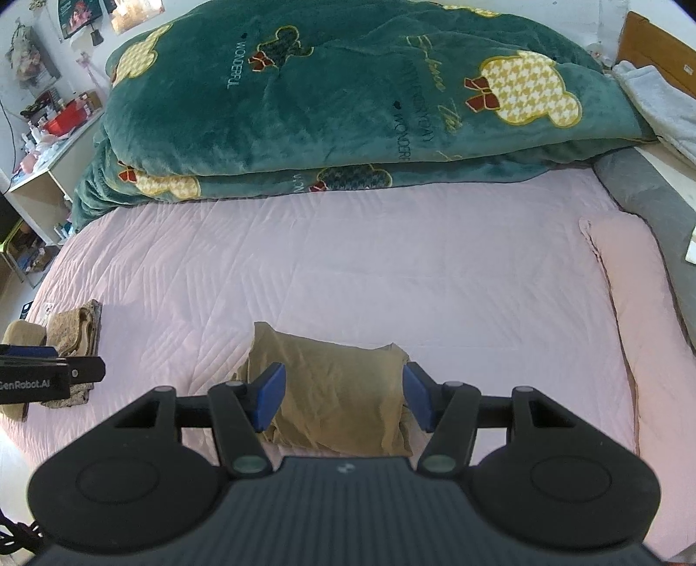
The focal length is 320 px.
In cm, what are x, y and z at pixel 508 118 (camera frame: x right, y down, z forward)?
(32.7, -34.8, 51.9)

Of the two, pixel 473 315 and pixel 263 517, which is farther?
pixel 473 315

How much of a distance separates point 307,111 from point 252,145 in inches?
5.04

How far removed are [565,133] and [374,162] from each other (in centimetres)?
42.8

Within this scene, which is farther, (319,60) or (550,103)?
(319,60)

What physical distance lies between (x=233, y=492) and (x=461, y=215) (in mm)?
649

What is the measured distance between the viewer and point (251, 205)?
0.705 m

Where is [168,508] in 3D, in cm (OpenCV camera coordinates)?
(-3.0, 3.6, 4.0)

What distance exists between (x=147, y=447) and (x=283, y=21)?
34.21 inches

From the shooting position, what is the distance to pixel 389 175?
2.148ft

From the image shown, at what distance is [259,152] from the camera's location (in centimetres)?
58.3

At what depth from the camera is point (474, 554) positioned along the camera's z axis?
0.033m

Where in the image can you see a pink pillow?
(644, 304)

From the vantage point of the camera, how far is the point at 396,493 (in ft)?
0.160

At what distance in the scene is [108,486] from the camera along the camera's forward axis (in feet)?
0.133

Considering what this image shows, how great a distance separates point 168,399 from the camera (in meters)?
0.078

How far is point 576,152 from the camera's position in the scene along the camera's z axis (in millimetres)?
587

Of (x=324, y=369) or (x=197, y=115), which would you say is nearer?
(x=324, y=369)

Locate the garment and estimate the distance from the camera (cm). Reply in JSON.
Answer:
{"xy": [339, 379], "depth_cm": 41.8}
